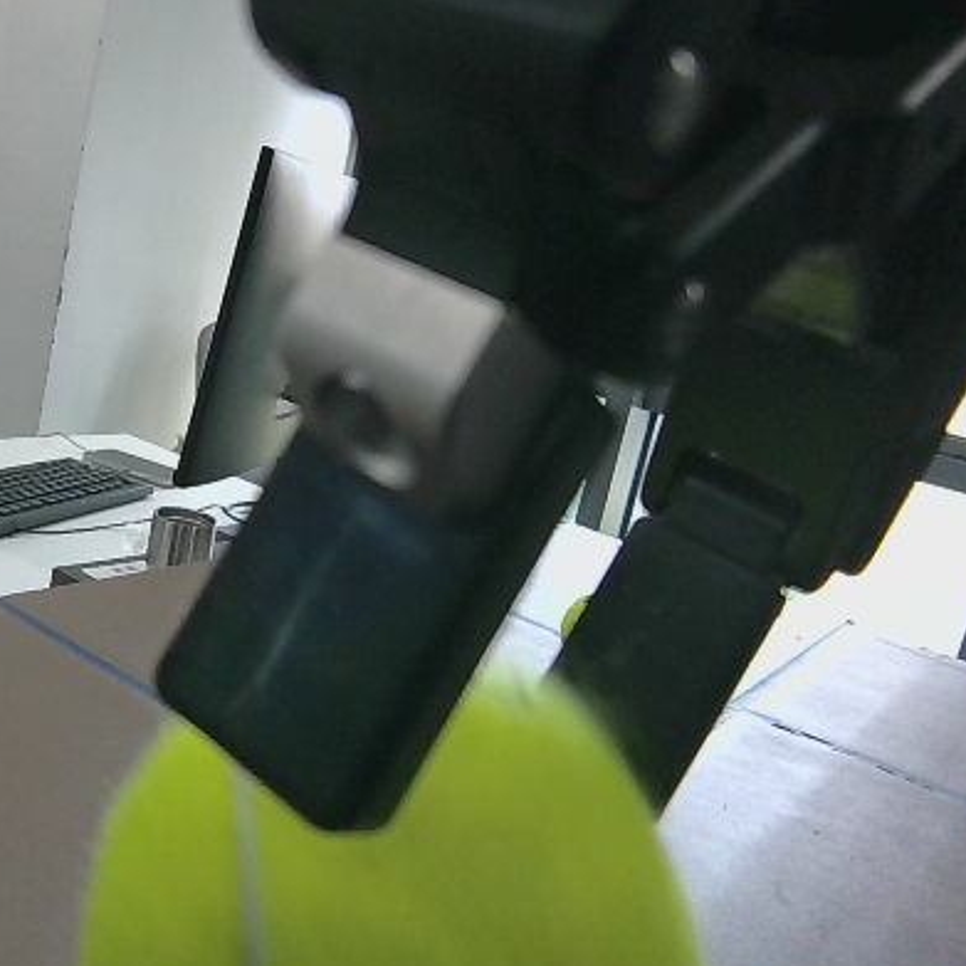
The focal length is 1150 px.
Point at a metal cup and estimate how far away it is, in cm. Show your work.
Location: (181, 532)
Edges: (149, 537), (213, 537)
Size in pixels = 213 - 149 = 64 px
True size ≈ 5.6 cm
Distance = focal length * true size / size in pixels = 1150 * 5.6 / 64 = 100.6 cm
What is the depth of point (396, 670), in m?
0.09
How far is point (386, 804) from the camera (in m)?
0.10
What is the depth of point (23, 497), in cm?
132.7
